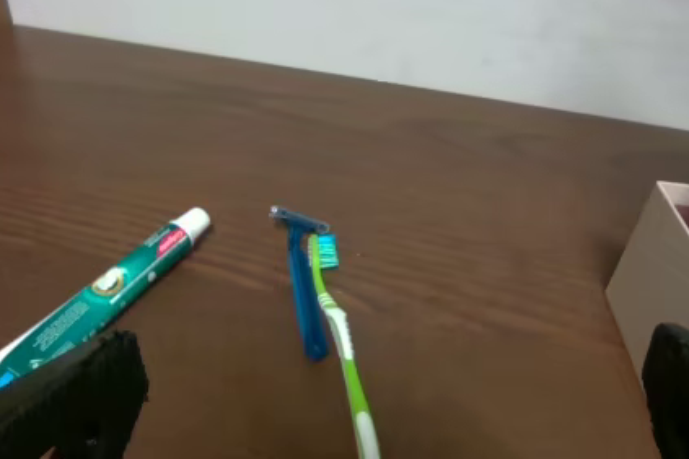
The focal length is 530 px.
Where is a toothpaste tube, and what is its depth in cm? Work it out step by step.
Location: (87, 313)
Edge pixels: (84, 288), (110, 322)
Size in the image = sqrt((110 - 84)^2 + (322 - 288)^2) = 43 px
Real size: about 2.4 cm
Depth = focal length * real size / size in the image = 530 * 2.4 / 43 = 29.6 cm
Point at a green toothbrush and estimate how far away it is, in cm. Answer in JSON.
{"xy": [321, 241], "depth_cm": 35.9}
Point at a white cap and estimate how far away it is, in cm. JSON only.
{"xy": [194, 220], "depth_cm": 34.6}
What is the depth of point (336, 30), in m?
0.598
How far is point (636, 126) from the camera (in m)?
0.592
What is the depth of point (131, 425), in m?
0.093
